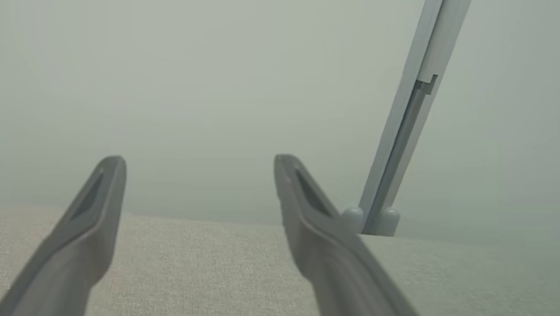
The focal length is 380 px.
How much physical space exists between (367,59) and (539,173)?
17.26 inches

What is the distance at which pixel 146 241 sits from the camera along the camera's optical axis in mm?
349

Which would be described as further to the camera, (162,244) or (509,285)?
(509,285)

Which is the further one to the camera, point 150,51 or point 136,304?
point 150,51

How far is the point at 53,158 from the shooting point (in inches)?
22.62

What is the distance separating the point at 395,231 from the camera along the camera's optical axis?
0.80 m

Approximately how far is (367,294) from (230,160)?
0.59 m

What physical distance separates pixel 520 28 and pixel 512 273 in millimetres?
443

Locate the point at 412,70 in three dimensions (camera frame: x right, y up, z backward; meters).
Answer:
(0.221, 0.150, -0.676)

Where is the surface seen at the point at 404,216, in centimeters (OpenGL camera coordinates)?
(24.3, -11.4, -80.4)

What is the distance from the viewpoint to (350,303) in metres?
0.07

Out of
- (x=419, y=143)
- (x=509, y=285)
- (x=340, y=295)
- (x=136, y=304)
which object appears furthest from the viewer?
(x=419, y=143)

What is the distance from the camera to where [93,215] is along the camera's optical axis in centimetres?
7.7

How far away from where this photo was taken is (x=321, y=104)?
655mm

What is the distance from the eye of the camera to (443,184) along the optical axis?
0.79 meters

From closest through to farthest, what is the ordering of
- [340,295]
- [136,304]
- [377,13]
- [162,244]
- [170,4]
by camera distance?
1. [340,295]
2. [136,304]
3. [162,244]
4. [170,4]
5. [377,13]

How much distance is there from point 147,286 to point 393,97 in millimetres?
536

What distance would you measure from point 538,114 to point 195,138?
24.60 inches

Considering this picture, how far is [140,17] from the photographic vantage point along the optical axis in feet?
1.72

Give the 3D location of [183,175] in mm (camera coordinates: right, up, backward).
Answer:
(-170, -31, -647)

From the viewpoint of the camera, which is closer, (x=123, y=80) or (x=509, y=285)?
(x=509, y=285)

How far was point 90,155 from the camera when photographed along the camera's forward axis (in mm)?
588

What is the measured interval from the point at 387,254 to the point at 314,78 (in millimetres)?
318
